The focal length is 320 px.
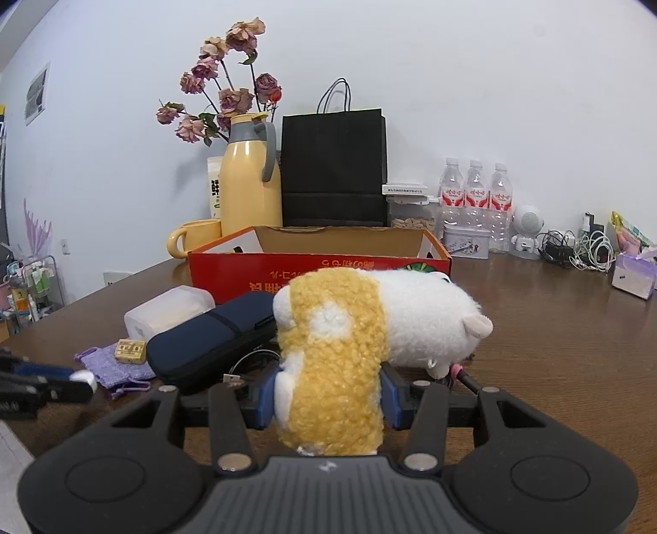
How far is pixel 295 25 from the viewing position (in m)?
0.735

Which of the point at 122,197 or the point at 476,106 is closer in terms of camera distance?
the point at 476,106

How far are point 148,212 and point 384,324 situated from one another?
45.88 inches

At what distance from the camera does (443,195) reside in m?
0.720

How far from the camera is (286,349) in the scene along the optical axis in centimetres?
12.9

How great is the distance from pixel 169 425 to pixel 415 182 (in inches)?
31.59

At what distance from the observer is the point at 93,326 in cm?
33.5

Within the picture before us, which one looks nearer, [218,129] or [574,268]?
[574,268]

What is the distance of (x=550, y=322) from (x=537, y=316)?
2.2 centimetres

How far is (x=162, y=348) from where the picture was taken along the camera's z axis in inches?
8.85

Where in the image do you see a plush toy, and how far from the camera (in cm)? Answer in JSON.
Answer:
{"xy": [337, 353], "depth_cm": 12.1}

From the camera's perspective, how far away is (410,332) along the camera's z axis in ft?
0.454

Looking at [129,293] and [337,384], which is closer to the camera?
[337,384]

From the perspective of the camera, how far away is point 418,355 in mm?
143

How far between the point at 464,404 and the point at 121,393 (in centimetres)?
25.5

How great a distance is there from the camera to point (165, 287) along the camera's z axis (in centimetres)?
48.4

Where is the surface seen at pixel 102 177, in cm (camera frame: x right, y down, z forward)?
(-96.3, -40.7, 107.3)

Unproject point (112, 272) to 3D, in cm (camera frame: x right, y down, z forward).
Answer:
(-96.3, 0.3, 117.9)
